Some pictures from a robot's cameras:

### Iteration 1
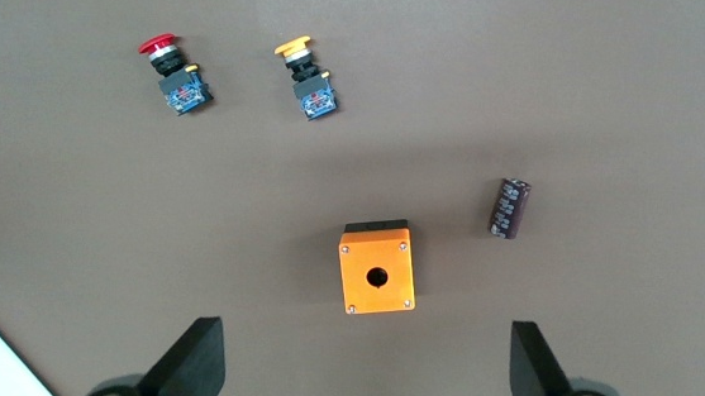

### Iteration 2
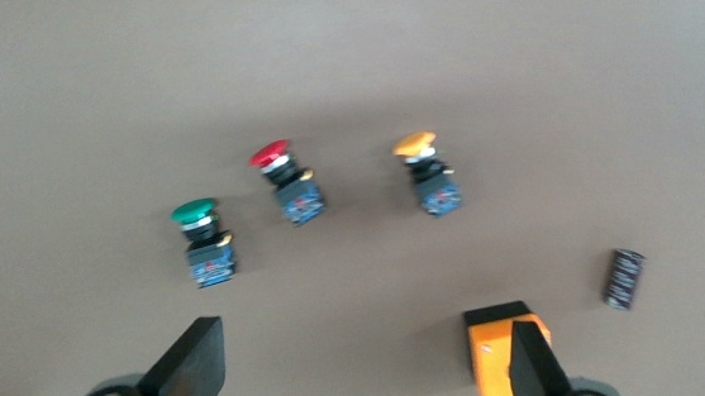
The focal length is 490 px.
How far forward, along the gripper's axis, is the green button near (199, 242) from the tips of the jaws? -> approx. 29.8 cm
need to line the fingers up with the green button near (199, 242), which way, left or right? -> left
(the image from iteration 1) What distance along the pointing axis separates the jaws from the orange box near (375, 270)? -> approx. 33.6 cm
